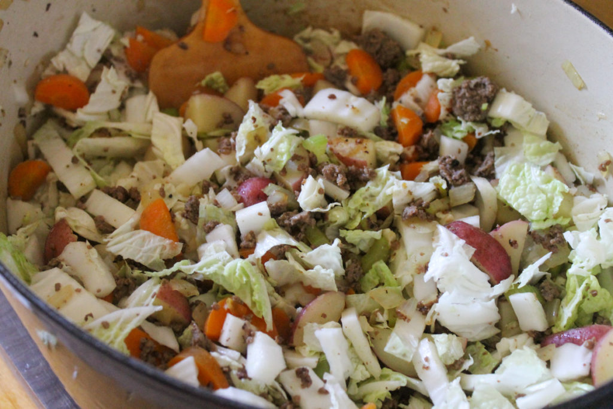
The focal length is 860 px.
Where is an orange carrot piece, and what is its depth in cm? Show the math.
Pixel: (203, 366)
Opposite edges: (181, 351), (228, 385)
Size in the image = √((228 − 181)² + (385 − 351)²) = 58 px
True size ≈ 2.8 cm
Depth = focal length × true size / size in the image = 860 × 2.8 / 58 = 41.5 cm
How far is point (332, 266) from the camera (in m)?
0.463
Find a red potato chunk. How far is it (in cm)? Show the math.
Pixel: (253, 190)
Opposite edges: (240, 200), (270, 179)
Size in the image = √((270 − 240)² + (200 − 179)²) = 37 px
True size ≈ 2.1 cm
Depth = focal length × true size / size in the image = 860 × 2.1 / 37 = 48.8 cm
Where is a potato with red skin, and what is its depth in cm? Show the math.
Pixel: (483, 251)
Opposite edges: (455, 221), (508, 277)
Size in the image = √((508 − 455)² + (277 − 221)²) = 77 px
True size ≈ 4.2 cm
Depth = focal length × true size / size in the image = 860 × 4.2 / 77 = 46.9 cm
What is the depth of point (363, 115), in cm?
52.2
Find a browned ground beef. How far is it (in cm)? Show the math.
Pixel: (473, 99)
Opposite edges: (457, 116), (489, 79)
Size in the image = √((489 − 457)² + (116 − 79)²) = 49 px
True size ≈ 3.0 cm
Depth = focal length × true size / size in the image = 860 × 3.0 / 49 = 52.7 cm
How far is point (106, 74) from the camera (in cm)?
53.5
